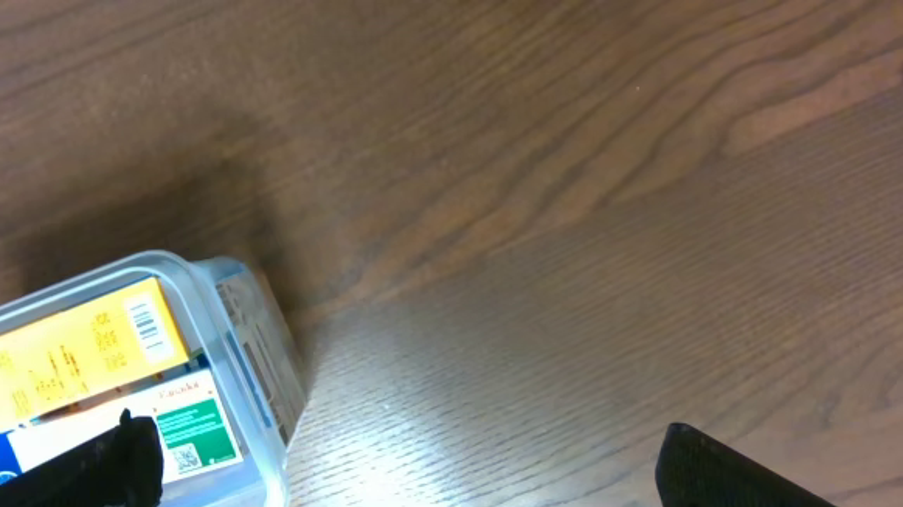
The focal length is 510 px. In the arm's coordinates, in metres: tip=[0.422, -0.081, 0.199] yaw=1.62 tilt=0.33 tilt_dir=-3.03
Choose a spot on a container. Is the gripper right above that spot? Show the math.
Container: at (224, 504)
Spot straight below the gripper: (416, 300)
Error right in the image ~ -0.098 m
Error up in the image ~ -0.098 m
Image right, in the arm's axes = (cos(yaw), sin(yaw)) = (cos(1.62), sin(1.62)) = (-0.049, 0.999)
Image up, in the arm's axes = (-sin(yaw), cos(yaw)) = (-0.999, -0.049)
Move = error right * image right + error up * image up = -0.098 * (-0.049, 0.999) + (-0.098) * (-0.999, -0.049) = (0.103, -0.093) m
Target = tip + move = (0.422, -0.081) + (0.103, -0.093) = (0.525, -0.174) m
Length of the move = sqrt(0.103**2 + (-0.093)**2) = 0.139 m
Lined up (within 0.02 m)? 0.139 >= 0.02, so no
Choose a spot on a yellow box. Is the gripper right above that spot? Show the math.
Yellow box: at (107, 341)
Spot straight below the gripper: (416, 300)
Error right in the image ~ -0.133 m
Error up in the image ~ -0.006 m
Image right, in the arm's axes = (cos(yaw), sin(yaw)) = (cos(1.62), sin(1.62)) = (-0.049, 0.999)
Image up, in the arm's axes = (-sin(yaw), cos(yaw)) = (-0.999, -0.049)
Move = error right * image right + error up * image up = -0.133 * (-0.049, 0.999) + (-0.006) * (-0.999, -0.049) = (0.013, -0.133) m
Target = tip + move = (0.422, -0.081) + (0.013, -0.133) = (0.435, -0.214) m
Length of the move = sqrt(0.013**2 + (-0.133)**2) = 0.134 m
Lined up (within 0.02 m)? 0.134 >= 0.02, so no
